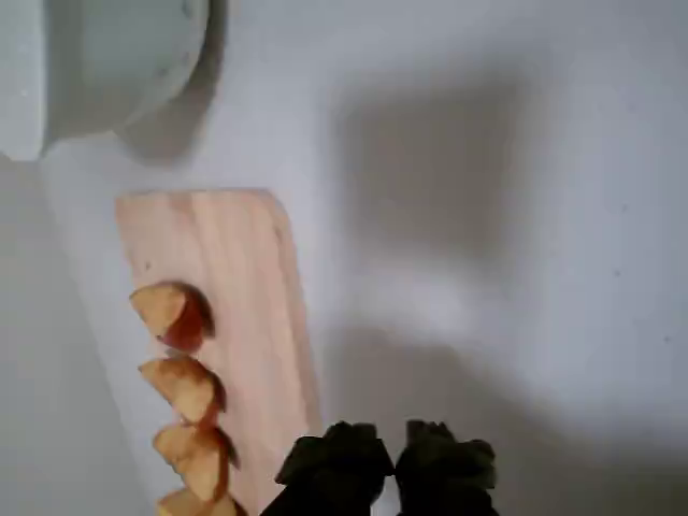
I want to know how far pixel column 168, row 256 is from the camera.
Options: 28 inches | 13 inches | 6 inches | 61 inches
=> 6 inches
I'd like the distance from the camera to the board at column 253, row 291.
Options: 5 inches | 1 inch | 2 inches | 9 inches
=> 5 inches
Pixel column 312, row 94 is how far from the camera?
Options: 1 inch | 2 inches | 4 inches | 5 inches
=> 4 inches
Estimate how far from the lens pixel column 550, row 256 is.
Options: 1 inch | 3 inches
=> 3 inches
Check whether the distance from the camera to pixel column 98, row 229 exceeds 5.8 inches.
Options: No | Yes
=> Yes
